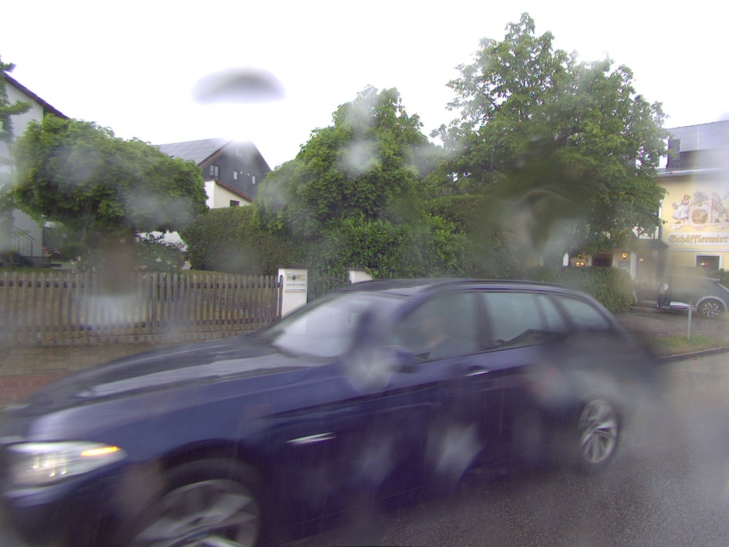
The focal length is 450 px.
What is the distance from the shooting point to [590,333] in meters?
3.61

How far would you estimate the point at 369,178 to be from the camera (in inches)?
373

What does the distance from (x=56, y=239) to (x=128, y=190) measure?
25673 mm

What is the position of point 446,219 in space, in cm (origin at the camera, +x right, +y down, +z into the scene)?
(219, -137, 1184)

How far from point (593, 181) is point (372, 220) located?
282 inches

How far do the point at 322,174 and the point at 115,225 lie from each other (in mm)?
5398

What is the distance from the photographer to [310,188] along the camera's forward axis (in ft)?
31.1

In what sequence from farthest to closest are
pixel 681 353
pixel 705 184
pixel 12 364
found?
pixel 705 184
pixel 681 353
pixel 12 364

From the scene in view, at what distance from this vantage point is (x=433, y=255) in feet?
35.3

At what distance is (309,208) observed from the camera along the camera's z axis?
9.55 metres

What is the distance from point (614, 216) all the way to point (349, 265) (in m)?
8.82

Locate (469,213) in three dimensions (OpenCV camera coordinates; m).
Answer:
(2.82, -1.56, 12.00)

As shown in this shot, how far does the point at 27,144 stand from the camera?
10.0 meters

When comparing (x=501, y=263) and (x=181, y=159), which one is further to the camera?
(x=501, y=263)

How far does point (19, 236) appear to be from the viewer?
1883 centimetres

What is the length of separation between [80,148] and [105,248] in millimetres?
3577

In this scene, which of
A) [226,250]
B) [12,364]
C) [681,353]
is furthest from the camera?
[226,250]

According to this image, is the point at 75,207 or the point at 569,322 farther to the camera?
the point at 75,207

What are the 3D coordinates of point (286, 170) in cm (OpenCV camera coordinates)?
(-168, -215, 980)

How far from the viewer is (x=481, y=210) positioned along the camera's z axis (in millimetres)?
11671

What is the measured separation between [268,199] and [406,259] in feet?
11.0

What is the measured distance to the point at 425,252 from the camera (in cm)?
1058

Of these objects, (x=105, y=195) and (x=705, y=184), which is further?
(x=705, y=184)
